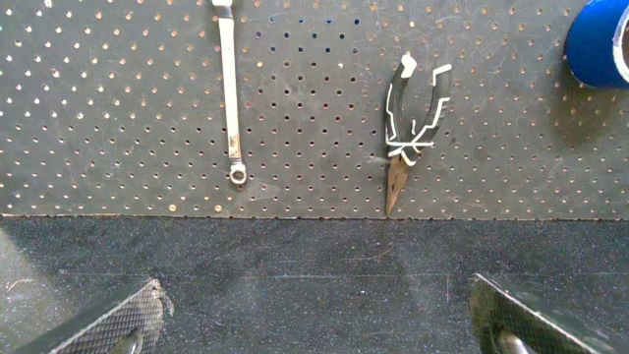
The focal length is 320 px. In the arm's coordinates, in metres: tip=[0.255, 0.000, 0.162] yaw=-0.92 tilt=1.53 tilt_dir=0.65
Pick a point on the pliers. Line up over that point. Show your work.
Pliers: at (407, 138)
Going straight down, the gripper lands: below the image
Error right in the image ≈ 0.092 m
Error up in the image ≈ 0.255 m
Image right, in the arm's axes = (cos(yaw), sin(yaw)) = (cos(-0.92), sin(-0.92)) = (0.606, -0.796)
Image up, in the arm's axes = (-sin(yaw), cos(yaw)) = (0.796, 0.606)
Move = error right × image right + error up × image up = 0.092 × (0.606, -0.796) + 0.255 × (0.796, 0.606) = (0.259, 0.081) m
Goal = tip + move = (0.255, 0.000) + (0.259, 0.081) = (0.514, 0.081) m
Length of the move = √(0.259² + 0.081²) = 0.271 m
Lined up already (within 0.02 m)? 0.271 ≥ 0.02, so no
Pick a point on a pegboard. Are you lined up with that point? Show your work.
Pegboard: at (114, 137)
Going straight down, the gripper lands: below the image
Error right in the image ≈ -0.216 m
Error up in the image ≈ 0.232 m
Image right, in the arm's axes = (cos(yaw), sin(yaw)) = (cos(-0.92), sin(-0.92)) = (0.606, -0.796)
Image up, in the arm's axes = (-sin(yaw), cos(yaw)) = (0.796, 0.606)
Move = error right × image right + error up × image up = -0.216 × (0.606, -0.796) + 0.232 × (0.796, 0.606) = (0.054, 0.313) m
Goal = tip + move = (0.255, 0.000) + (0.054, 0.313) = (0.309, 0.313) m
Length of the move = √(0.054² + 0.313²) = 0.318 m
Lined up (within 0.02 m)? 0.318 ≥ 0.02, so no
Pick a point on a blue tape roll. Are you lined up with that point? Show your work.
Blue tape roll: at (597, 33)
Going straight down, the gripper lands: below the image
Error right in the image ≈ 0.229 m
Error up in the image ≈ 0.245 m
Image right, in the arm's axes = (cos(yaw), sin(yaw)) = (cos(-0.92), sin(-0.92)) = (0.606, -0.796)
Image up, in the arm's axes = (-sin(yaw), cos(yaw)) = (0.796, 0.606)
Move = error right × image right + error up × image up = 0.229 × (0.606, -0.796) + 0.245 × (0.796, 0.606) = (0.334, -0.034) m
Goal = tip + move = (0.255, 0.000) + (0.334, -0.034) = (0.589, -0.034) m
Length of the move = √(0.334² + (-0.034)²) = 0.336 m
Lined up (within 0.02 m)? 0.336 ≥ 0.02, so no
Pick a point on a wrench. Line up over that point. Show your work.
Wrench: at (234, 160)
Going straight down, the gripper lands: below the image
Error right in the image ≈ -0.090 m
Error up in the image ≈ 0.235 m
Image right, in the arm's axes = (cos(yaw), sin(yaw)) = (cos(-0.92), sin(-0.92)) = (0.606, -0.796)
Image up, in the arm's axes = (-sin(yaw), cos(yaw)) = (0.796, 0.606)
Move = error right × image right + error up × image up = -0.090 × (0.606, -0.796) + 0.235 × (0.796, 0.606) = (0.133, 0.214) m
Goal = tip + move = (0.255, 0.000) + (0.133, 0.214) = (0.388, 0.214) m
Length of the move = √(0.133² + 0.214²) = 0.252 m
Lined up already (within 0.02 m)? 0.252 ≥ 0.02, so no
